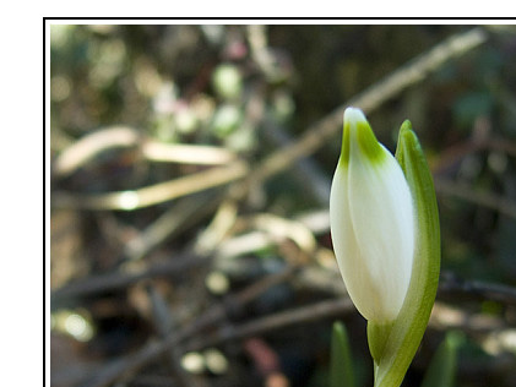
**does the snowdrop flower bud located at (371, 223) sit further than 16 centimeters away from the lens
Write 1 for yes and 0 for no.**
0

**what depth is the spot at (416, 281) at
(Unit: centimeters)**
9.5 centimeters

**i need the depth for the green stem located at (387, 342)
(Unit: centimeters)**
9.8 centimeters

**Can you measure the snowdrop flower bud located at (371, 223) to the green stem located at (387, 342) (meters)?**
0.013 meters

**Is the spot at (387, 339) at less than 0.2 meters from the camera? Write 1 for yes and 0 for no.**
1

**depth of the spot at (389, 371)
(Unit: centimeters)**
9.9 centimeters

